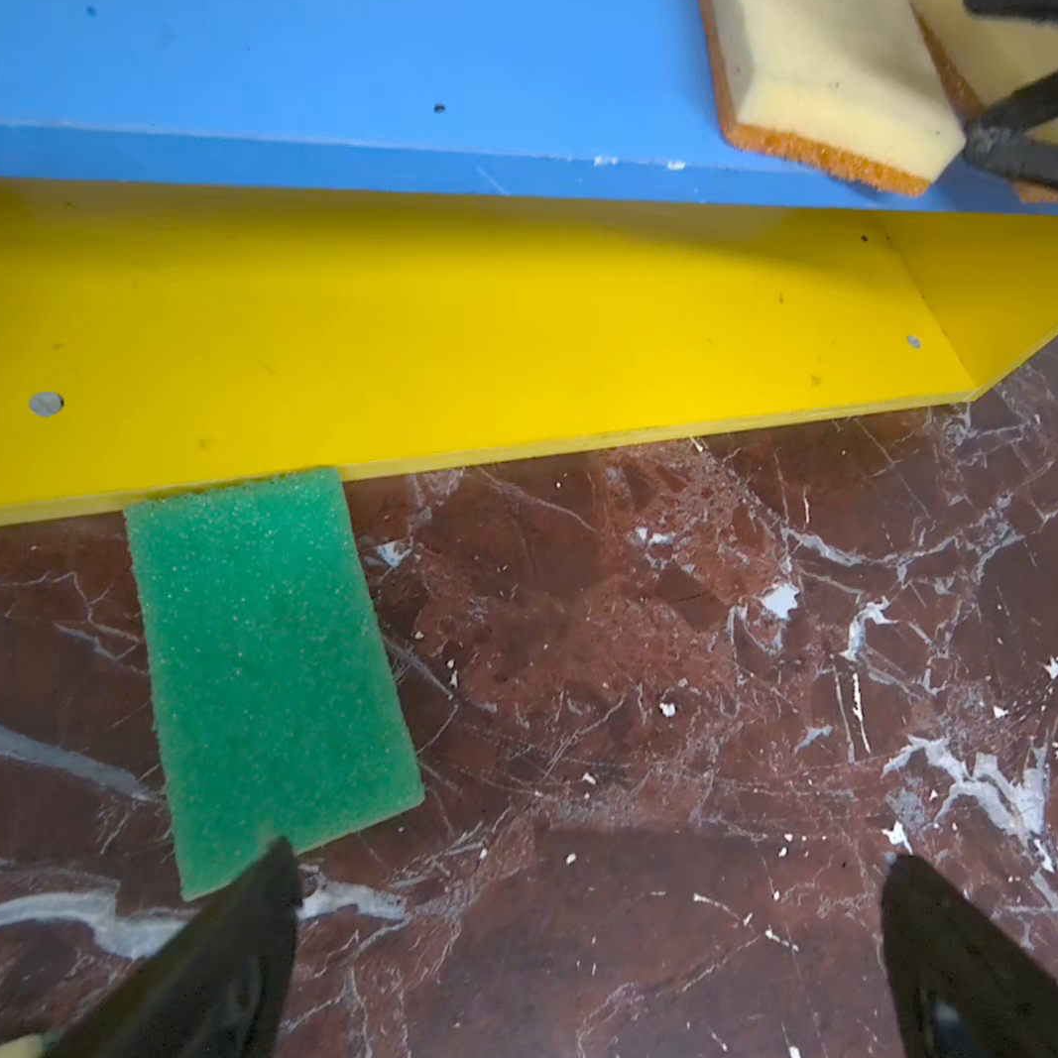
If the green sponge at (284, 739) stays put and the pale sponge at (832, 99) is nudged sideways toward it, is the pale sponge at (832, 99) nudged left or right? Format: JSON Answer: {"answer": "left"}
If the image is covered over from the bottom upward, is the pale sponge at (832, 99) hidden before the green sponge at (284, 739)? Format: JSON Answer: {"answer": "no"}
If things can only be pushed leftward in the camera's view, which of the pale sponge at (832, 99) or the green sponge at (284, 739) should be pushed to widen the gap between them? Format: JSON Answer: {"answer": "the green sponge"}
